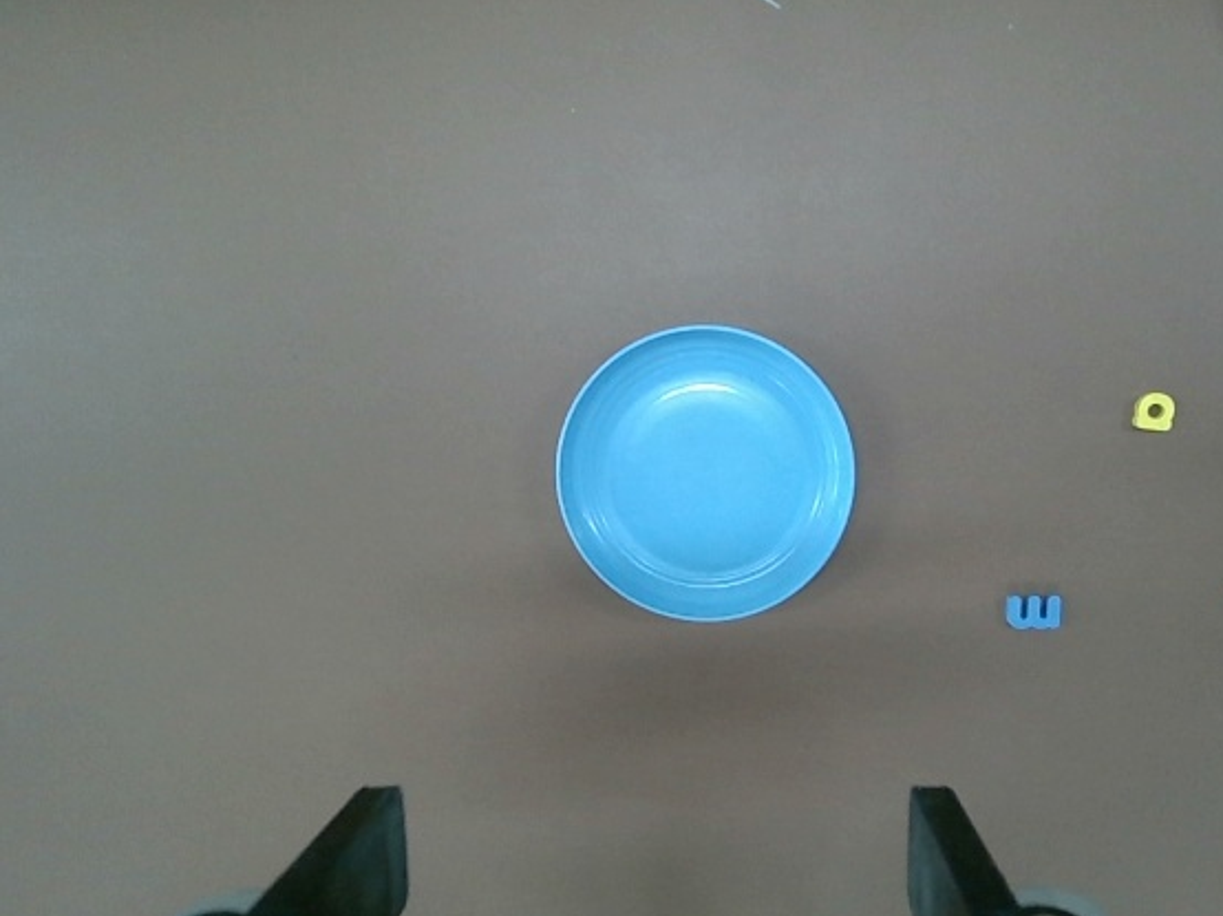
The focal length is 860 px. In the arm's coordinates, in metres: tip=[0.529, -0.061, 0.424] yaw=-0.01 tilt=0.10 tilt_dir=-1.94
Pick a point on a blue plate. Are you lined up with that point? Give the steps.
Blue plate: at (707, 473)
Spot straight below the gripper: (719, 462)
Offset right in the image ≈ -0.008 m
Offset up in the image ≈ -0.007 m
Image right, in the arm's axes = (cos(yaw), sin(yaw)) = (cos(-0.01), sin(-0.01)) = (1.000, -0.010)
Image up, in the arm's axes = (-sin(yaw), cos(yaw)) = (0.010, 1.000)
Move = offset right × image right + offset up × image up = -0.008 × (1.000, -0.010) + (-0.007) × (0.010, 1.000) = (-0.008, -0.007) m
New position = tip + move = (0.529, -0.061) + (-0.008, -0.007) = (0.521, -0.068) m
Distance to move = √((-0.008)² + (-0.007)²) = 0.011 m
Lined up (within 0.02 m)? 0.011 < 0.02, so yes
